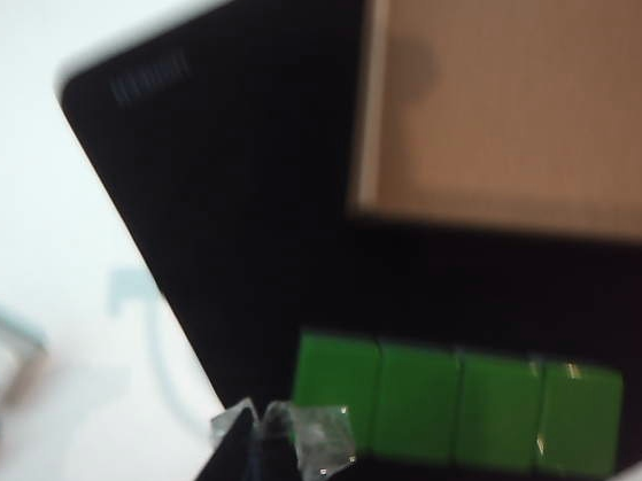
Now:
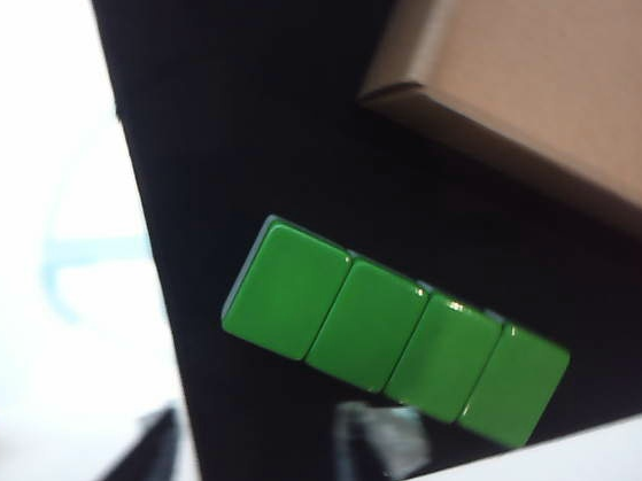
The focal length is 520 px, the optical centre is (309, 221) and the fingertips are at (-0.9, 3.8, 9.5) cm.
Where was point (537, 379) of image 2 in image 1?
[598, 409]
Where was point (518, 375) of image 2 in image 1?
[577, 411]
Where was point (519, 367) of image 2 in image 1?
[575, 403]
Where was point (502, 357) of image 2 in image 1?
[555, 400]
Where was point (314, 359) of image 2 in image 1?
[380, 447]
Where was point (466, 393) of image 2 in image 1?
[531, 439]
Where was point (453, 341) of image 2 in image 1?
[500, 399]
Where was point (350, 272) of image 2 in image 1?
[384, 367]
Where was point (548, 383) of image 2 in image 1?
[610, 411]
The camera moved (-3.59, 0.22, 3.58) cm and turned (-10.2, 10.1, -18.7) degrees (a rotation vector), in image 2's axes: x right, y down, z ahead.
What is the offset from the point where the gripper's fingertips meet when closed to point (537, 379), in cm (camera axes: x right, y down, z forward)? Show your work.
Same point in image 1: (598, 409)
Lens distortion: small
Corrected for the turn = (598, 409) rotated by (10.2, -10.1, 18.7) degrees = (426, 360)
Parallax in x = 426 - 537 = -111 px
Pixels from centre = 426 - 309 = 117 px
Depth = (focal length * move right - pixels from centre * move ahead) / parallax = (520 * (-3.59) - 117 * 3.58) / (-111) = (-1866.8 - 418.86) / (-111) = -2285.66 / (-111) = 20.6 cm
Right of the camera = (x - centre x) * depth / focal length = (537 - 309) * 20.6 / 520 = 9.0 cm
Down from the camera = (y - centre y) * depth / focal length = (379 - 221) * 20.6 / 520 = 6.3 cm
From the fingertips = (right, down, depth) - fingertips = (9.0, 6.3, 20.6) - (-0.9, 3.8, 9.5) = (9.9, 2.5, 11.1) cm
Between the fingers? no
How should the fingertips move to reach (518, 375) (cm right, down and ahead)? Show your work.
Same point in image 1: (577, 411)
Lens distortion: small
Corrected for the turn = (577, 411) rotated by (10.2, -10.1, 18.7) degrees = (409, 357)
Parallax in x = 409 - 518 = -109 px
Pixels from centre = 409 - 309 = 100 px
Depth = (focal length * move right - pixels from centre * move ahead) / parallax = (520 * (-3.59) - 100 * 3.58) / (-109) = (-1866.8 - 358) / (-109) = -2224.8 / (-109) = 20.4 cm
Right of the camera = (x - centre x) * depth / focal length = (518 - 309) * 20.4 / 520 = 8.2 cm
Down from the camera = (y - centre y) * depth / focal length = (375 - 221) * 20.4 / 520 = 6.0 cm
From the fingertips = (right, down, depth) - fingertips = (8.2, 6.0, 20.4) - (-0.9, 3.8, 9.5) = (9.1, 2.2, 10.9) cm
Between the fingers? no
